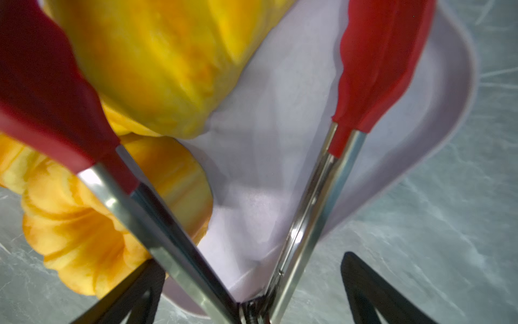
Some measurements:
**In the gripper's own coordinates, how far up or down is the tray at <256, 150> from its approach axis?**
up: 43 millimeters

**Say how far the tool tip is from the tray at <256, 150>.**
57 millimeters

